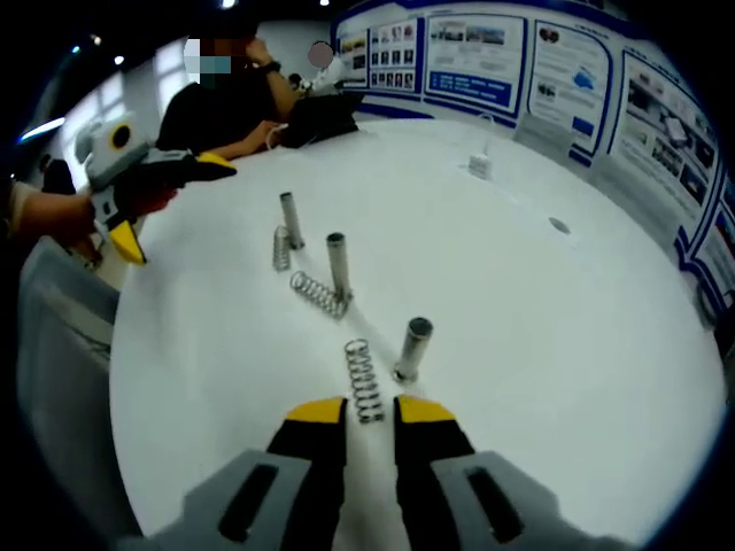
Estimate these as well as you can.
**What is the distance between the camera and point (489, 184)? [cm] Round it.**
Depth: 35 centimetres.

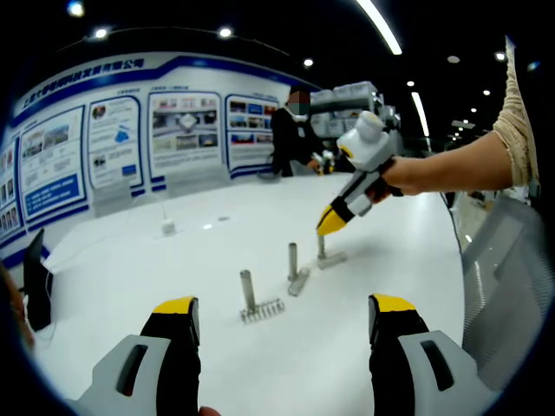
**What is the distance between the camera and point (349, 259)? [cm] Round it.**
Depth: 30 centimetres.

